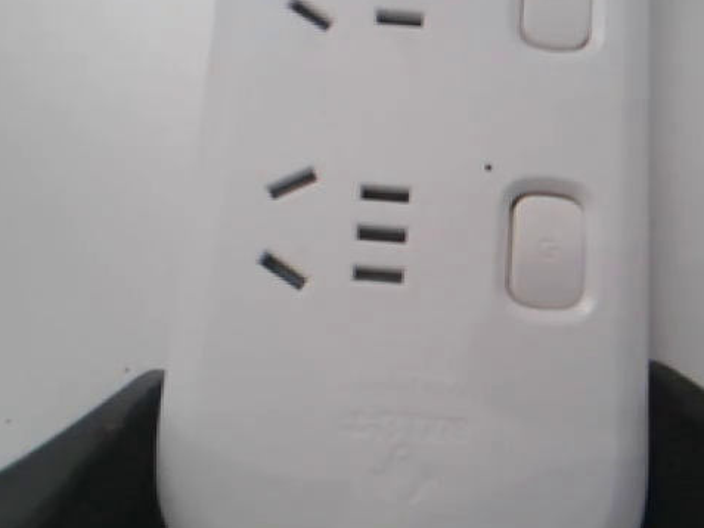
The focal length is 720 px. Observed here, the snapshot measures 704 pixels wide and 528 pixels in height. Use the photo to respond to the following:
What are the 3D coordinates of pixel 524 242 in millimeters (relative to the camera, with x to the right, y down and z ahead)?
(26, -3, 108)

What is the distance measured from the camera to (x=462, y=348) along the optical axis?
104 mm

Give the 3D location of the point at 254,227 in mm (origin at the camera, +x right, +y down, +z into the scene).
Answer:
(-14, -5, 109)

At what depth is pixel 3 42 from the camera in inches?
5.90

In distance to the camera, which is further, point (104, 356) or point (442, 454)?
point (104, 356)

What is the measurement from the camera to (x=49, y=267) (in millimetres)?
142

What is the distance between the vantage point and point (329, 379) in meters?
0.104

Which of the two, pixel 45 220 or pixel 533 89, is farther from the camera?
pixel 45 220

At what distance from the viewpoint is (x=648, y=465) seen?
11.0 centimetres

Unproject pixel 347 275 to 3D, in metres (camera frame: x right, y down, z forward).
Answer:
(-0.001, 0.002, 0.107)

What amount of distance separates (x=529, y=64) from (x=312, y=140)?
1.44 inches

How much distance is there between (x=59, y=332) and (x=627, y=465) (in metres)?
0.102

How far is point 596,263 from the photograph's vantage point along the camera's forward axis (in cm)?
10.8

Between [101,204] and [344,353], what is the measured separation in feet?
0.216

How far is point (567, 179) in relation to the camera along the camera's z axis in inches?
4.34

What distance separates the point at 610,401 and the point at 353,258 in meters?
0.042

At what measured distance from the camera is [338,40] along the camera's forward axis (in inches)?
4.55

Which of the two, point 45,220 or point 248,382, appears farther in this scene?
point 45,220

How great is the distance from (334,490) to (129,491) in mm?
28

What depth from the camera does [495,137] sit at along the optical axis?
0.366ft
